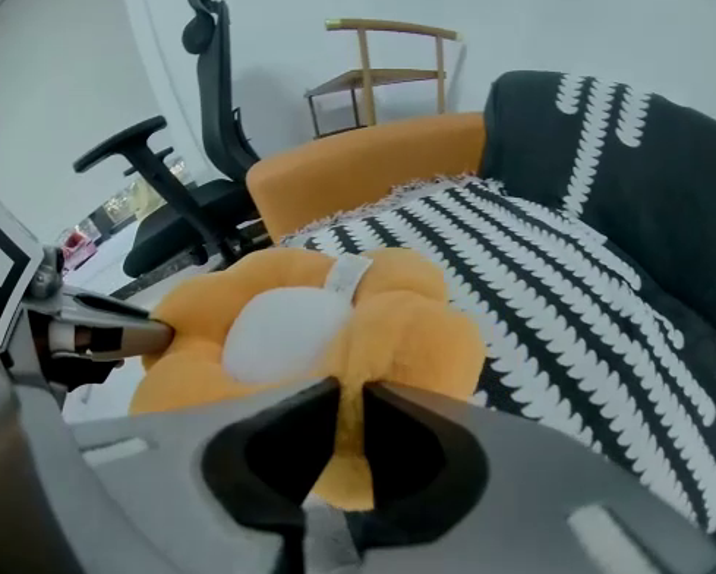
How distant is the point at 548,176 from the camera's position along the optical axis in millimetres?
337

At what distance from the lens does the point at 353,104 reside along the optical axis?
3.162 ft

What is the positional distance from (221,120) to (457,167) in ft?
2.204

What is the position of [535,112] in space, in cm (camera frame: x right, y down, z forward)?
(36.8, -35.0, 30.4)

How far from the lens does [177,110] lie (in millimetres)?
704

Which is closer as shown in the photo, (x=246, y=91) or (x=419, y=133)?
(x=419, y=133)

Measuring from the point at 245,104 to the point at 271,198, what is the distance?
916mm

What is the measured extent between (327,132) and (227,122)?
0.684 m

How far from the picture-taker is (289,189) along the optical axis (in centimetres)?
40.4

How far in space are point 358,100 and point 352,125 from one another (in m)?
0.140

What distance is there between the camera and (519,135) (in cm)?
35.4

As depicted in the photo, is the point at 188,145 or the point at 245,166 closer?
the point at 245,166

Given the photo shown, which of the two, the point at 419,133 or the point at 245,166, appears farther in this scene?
the point at 245,166

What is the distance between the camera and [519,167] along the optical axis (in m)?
0.387

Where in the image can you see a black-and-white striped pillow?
(584,322)

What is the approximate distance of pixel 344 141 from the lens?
38.8cm

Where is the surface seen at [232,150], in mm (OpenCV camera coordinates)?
(-387, -417, 551)

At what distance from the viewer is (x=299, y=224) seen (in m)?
0.455
